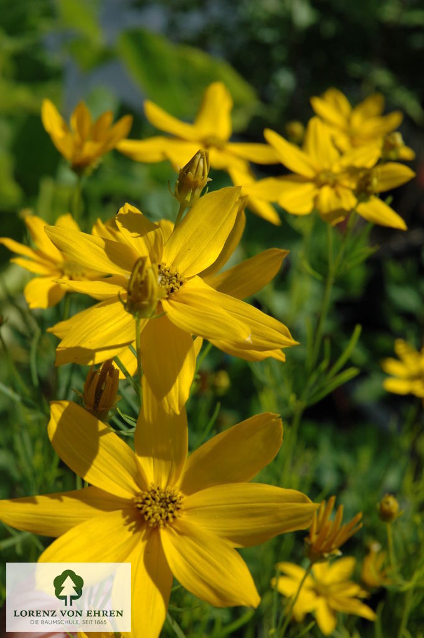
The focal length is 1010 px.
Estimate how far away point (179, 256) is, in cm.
20.3
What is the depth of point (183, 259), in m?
0.202
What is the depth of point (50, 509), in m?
0.186
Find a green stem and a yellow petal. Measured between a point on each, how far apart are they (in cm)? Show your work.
Green stem: pixel (138, 354), depth ~ 18.2 cm
Yellow petal: pixel (248, 512), depth ~ 19.0 cm
Difference across the image ~ 3.6 cm
Depth difference = 19.0 - 18.2 = 0.8 cm
Distance = sqrt(difference across the image**2 + depth difference**2) = sqrt(3.6**2 + 0.8**2) = 3.7 cm
